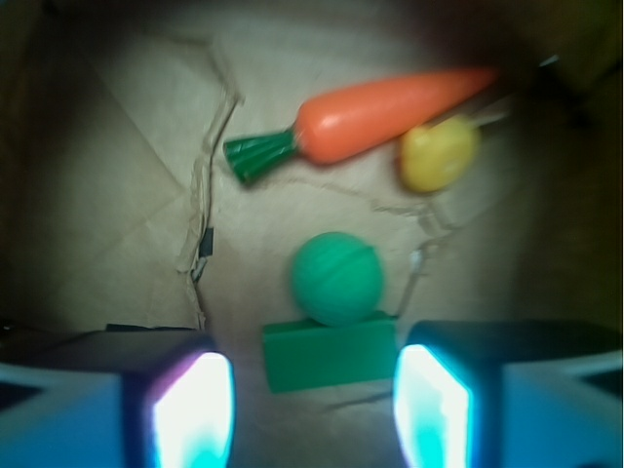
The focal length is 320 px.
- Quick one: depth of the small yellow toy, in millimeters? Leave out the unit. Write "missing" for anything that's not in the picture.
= 131
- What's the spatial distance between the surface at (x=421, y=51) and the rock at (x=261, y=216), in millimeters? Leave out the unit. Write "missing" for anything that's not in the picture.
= missing
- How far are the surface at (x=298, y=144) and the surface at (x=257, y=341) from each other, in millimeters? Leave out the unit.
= 93
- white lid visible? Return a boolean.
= False
